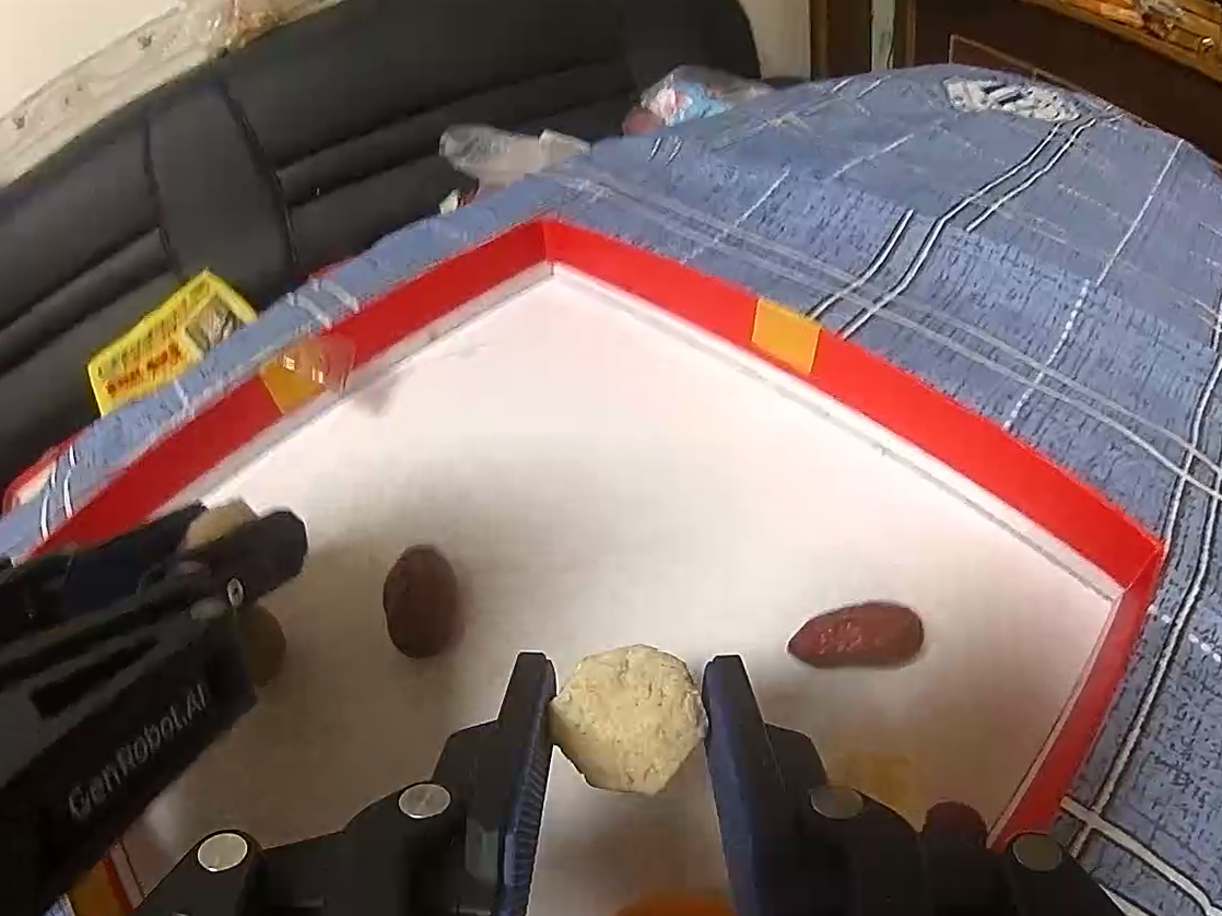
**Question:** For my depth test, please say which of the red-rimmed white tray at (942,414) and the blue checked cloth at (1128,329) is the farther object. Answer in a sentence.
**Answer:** Between the red-rimmed white tray at (942,414) and the blue checked cloth at (1128,329), the one lying at greater depth is the blue checked cloth.

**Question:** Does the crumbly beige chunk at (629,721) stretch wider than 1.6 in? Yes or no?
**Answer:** No

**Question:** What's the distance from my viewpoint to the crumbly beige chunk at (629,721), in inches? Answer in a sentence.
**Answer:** The crumbly beige chunk at (629,721) sits 4.1 in from the camera.

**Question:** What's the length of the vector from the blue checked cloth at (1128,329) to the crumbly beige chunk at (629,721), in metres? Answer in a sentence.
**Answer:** The estimated distance from the crumbly beige chunk at (629,721) to the blue checked cloth at (1128,329) is 0.269 m.

